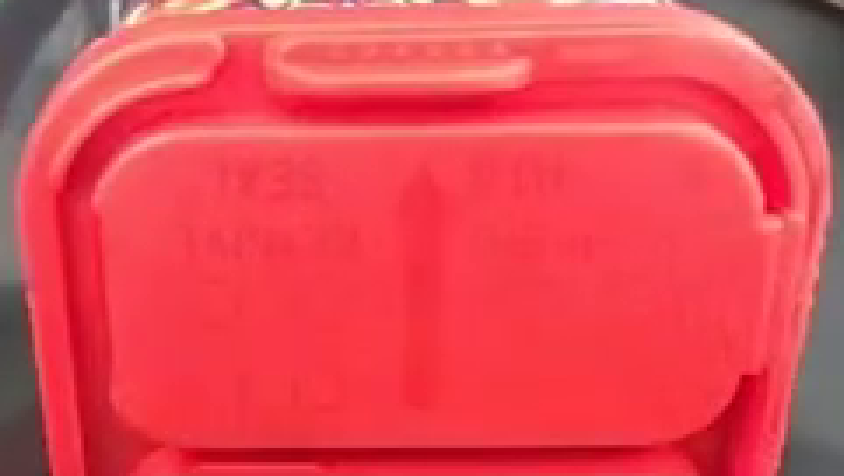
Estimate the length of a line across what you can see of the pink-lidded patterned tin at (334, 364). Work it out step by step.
Physical size: about 4.8 cm
Endpoints: (36, 364), (800, 364)
Size in the image = 800 - 36 = 764 px
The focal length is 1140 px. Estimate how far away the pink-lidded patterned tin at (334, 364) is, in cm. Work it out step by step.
Distance from the camera = focal length * physical size / size in the image = 1140 * 4.8 / 764 = 7.2 cm
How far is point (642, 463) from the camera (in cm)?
7.2
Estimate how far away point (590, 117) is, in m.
0.06
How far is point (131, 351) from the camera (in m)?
0.07
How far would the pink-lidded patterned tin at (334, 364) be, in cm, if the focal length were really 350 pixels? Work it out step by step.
Distance from the camera = focal length * physical size / size in the image = 350 * 4.8 / 764 = 2.2 cm
